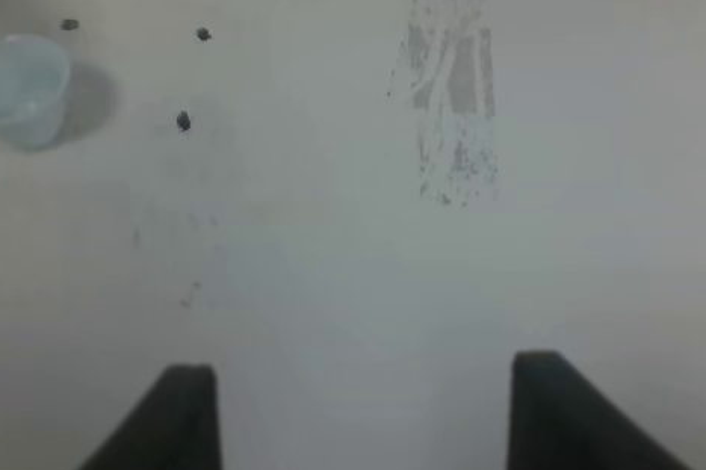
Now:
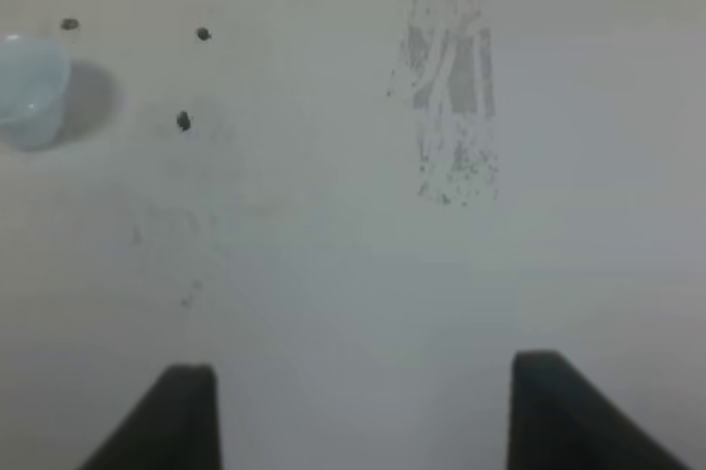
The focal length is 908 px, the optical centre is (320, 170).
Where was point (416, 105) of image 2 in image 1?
[416, 105]
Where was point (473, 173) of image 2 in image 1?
[473, 173]
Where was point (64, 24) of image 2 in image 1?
[63, 25]
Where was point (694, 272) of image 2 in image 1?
[694, 272]
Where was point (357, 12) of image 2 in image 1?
[357, 13]
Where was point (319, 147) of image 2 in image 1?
[319, 147]
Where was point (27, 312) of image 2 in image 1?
[27, 311]
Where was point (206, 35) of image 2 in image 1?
[206, 35]
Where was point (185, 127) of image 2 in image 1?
[184, 127]
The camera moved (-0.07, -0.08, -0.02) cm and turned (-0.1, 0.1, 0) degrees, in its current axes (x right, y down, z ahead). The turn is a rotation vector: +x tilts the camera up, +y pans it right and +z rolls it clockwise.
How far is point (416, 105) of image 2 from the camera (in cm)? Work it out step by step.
Match in image 1: (416, 105)
Lens distortion: small
Without the rotation = (416, 105) rotated by (0.1, -0.1, 0) degrees = (414, 103)
Disparity in x = 414 - 416 = -2 px, too small to triangulate
Estimated depth ≈ 48.3 cm
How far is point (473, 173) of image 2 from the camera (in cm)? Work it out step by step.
Match in image 1: (473, 173)
Lens distortion: small
Without the rotation = (473, 173) rotated by (0.1, -0.1, 0) degrees = (471, 171)
Disparity in x = 471 - 473 = -2 px, too small to triangulate
Estimated depth ≈ 45.3 cm
